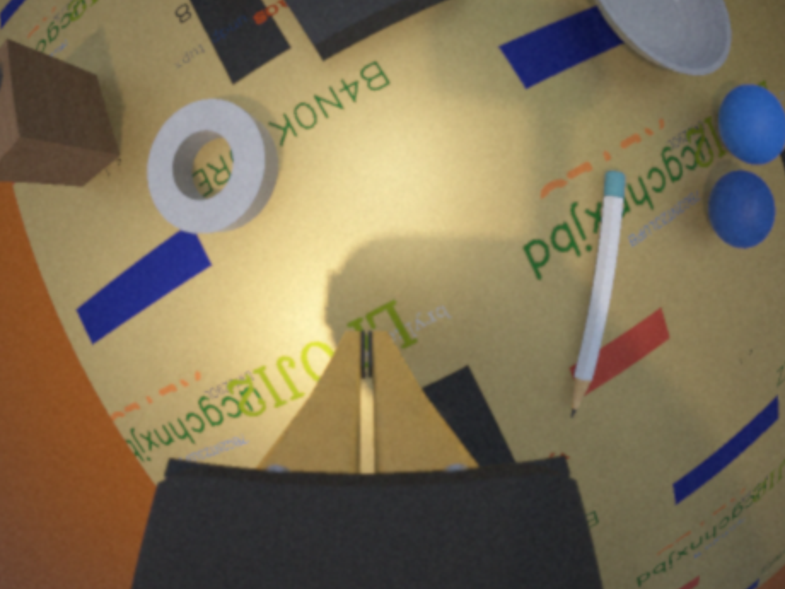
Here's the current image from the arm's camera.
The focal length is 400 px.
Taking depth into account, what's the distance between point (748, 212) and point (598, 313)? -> About 9cm.
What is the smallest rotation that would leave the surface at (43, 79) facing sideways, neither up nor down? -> About 0 deg.
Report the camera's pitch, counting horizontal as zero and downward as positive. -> About 79 deg.
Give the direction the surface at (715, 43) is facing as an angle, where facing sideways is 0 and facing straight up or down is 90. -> About 29 deg.
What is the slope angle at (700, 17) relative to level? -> About 50 deg.
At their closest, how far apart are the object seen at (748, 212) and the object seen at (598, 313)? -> About 5cm.
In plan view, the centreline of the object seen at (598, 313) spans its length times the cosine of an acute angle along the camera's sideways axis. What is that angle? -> About 83 deg.
